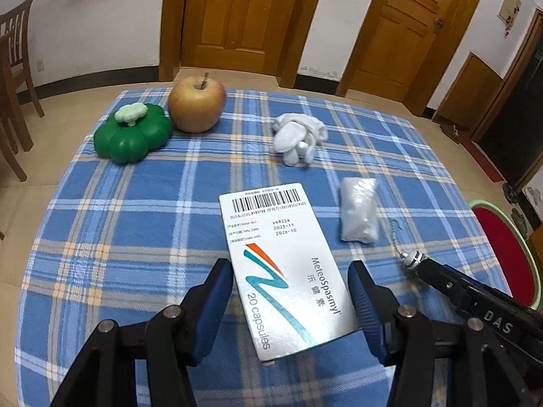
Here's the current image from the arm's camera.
For a 0.11m opening, is the white box at <294, 294> narrow enough? yes
Measure the white box at <294, 294> to the apple at <197, 99>, straight line. Taking depth into account, the white box at <294, 294> and the apple at <197, 99> are 0.219m apart.
Looking at this photo, what's the depth of the apple at <197, 99>? By my estimate, the apple at <197, 99> is 0.227m from the camera.
